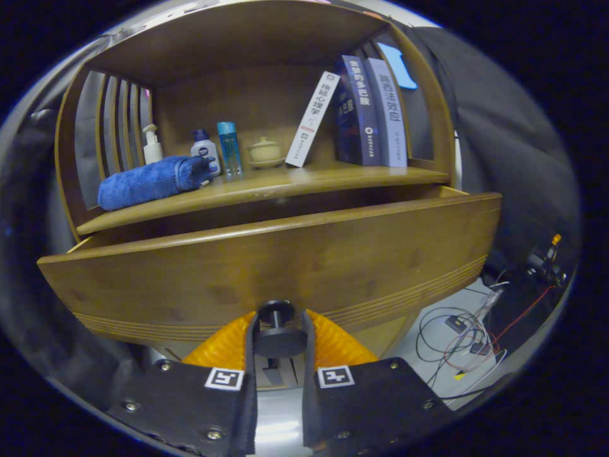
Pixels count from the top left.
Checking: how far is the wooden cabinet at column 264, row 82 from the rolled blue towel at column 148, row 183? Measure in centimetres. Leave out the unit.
44.5
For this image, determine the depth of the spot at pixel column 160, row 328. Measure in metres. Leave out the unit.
0.134
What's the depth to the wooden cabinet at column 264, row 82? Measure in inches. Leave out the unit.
16.5
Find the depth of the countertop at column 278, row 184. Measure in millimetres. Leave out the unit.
219
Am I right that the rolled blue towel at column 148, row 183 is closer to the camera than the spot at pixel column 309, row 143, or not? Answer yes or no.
yes
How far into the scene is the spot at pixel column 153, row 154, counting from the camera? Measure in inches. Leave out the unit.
13.8
